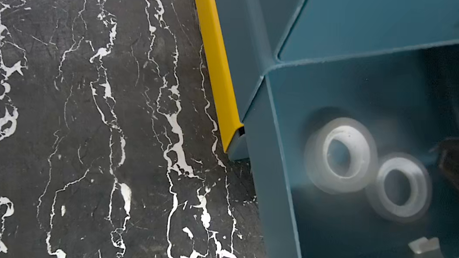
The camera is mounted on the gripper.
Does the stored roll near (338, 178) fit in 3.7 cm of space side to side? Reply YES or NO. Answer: NO
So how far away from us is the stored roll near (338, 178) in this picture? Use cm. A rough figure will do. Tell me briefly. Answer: Maybe 20 cm.
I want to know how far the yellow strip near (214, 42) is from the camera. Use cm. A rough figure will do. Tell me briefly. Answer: 24 cm.
